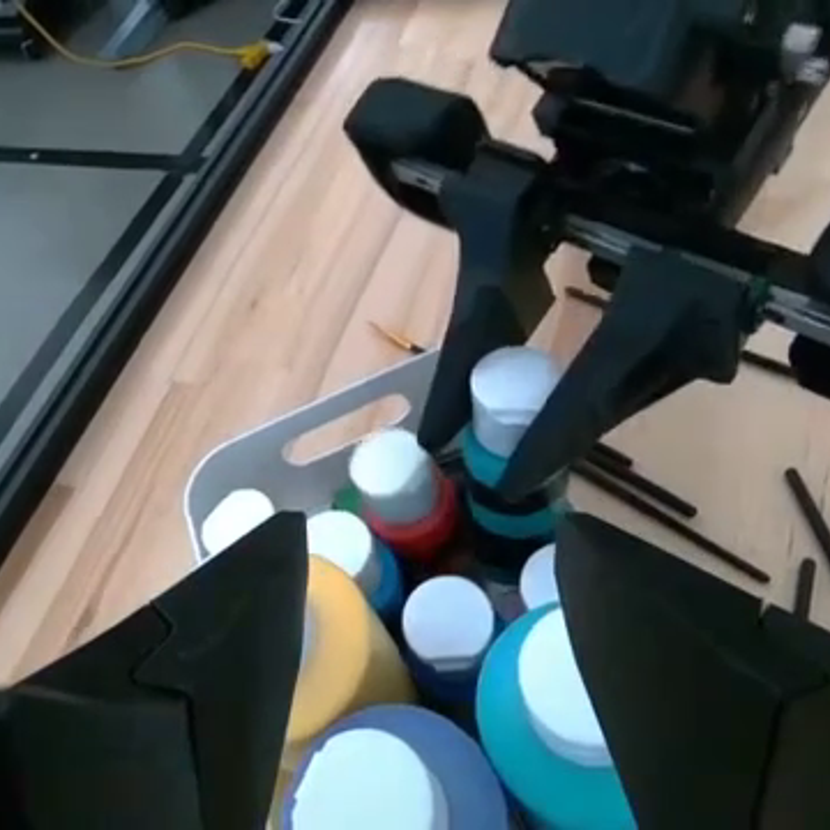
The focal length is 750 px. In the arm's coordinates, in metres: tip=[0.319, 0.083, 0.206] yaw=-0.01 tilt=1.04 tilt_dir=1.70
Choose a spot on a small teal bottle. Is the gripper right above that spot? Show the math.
Small teal bottle: pixel (512, 395)
Going straight down, the gripper lands at: (489, 710)
Gap right in the image ~ 0.015 m
Gap up in the image ~ 0.084 m
Image right, in the arm's axes = (cos(yaw), sin(yaw)) = (cos(-0.01), sin(-0.01)) = (1.000, -0.010)
Image up, in the arm's axes = (-sin(yaw), cos(yaw)) = (0.010, 1.000)
Move = gap right * image right + gap up * image up = 0.015 * (1.000, -0.010) + 0.084 * (0.010, 1.000) = (0.016, 0.084) m
Target = tip + move = (0.319, 0.083) + (0.016, 0.084) = (0.335, 0.167) m
Length of the move = sqrt(0.016**2 + 0.084**2) = 0.086 m
Lined up (within 0.02 m)? 0.086 >= 0.02, so no
